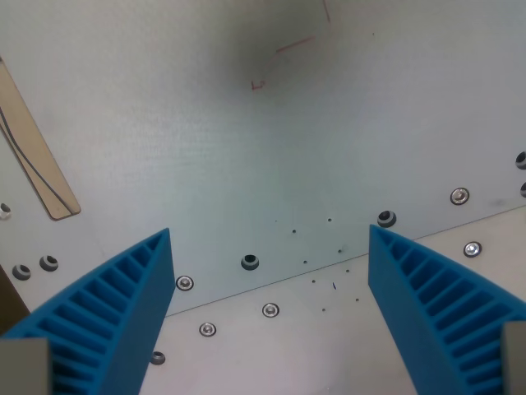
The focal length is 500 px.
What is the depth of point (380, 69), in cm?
34.8
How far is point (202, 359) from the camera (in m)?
0.447
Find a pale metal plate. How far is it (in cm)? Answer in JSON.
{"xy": [246, 140], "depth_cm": 36.6}
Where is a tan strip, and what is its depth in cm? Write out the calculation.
Location: (37, 156)
Edges: (13, 149), (41, 134)
Apparent size = √((41 − 13)² + (149 − 134)²) = 32 px
True size ≈ 2.4 cm
Depth = focal length × true size / apparent size = 500 × 2.4 / 32 = 37.5 cm
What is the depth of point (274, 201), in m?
0.387
